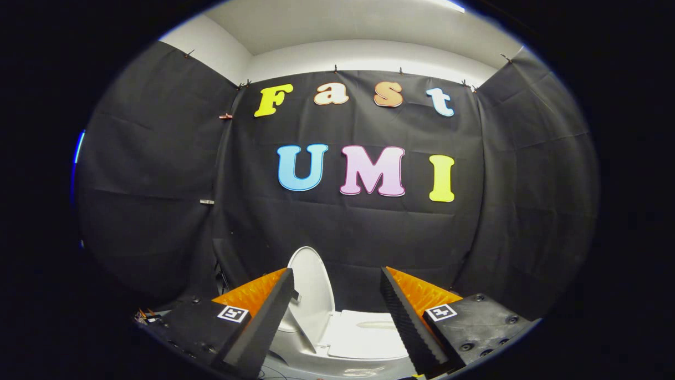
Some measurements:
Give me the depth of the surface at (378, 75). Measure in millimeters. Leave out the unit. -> 1130
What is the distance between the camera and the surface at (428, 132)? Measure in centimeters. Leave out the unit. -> 100.9
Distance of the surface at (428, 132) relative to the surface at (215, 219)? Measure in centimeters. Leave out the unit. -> 154.8
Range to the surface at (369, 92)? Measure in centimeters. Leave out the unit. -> 110.1
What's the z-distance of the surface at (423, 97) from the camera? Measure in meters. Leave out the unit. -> 1.059
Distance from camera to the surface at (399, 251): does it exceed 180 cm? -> No.
